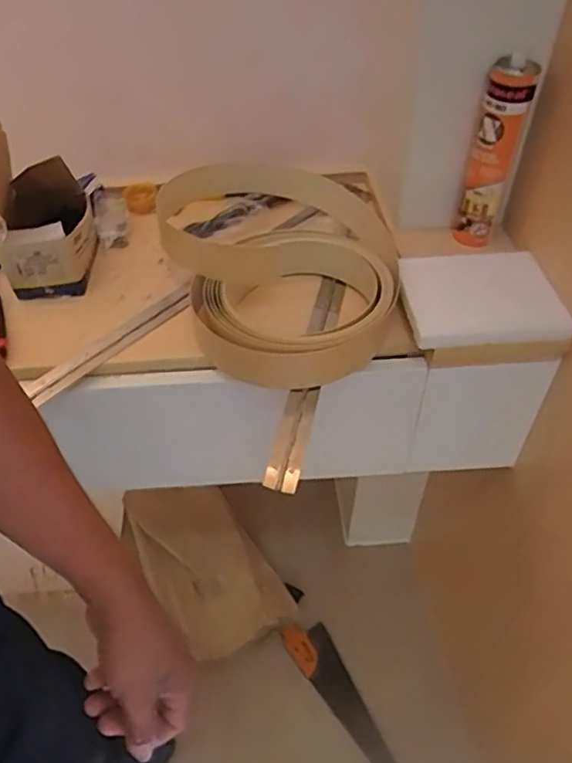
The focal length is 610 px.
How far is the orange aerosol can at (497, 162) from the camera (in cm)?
70.1
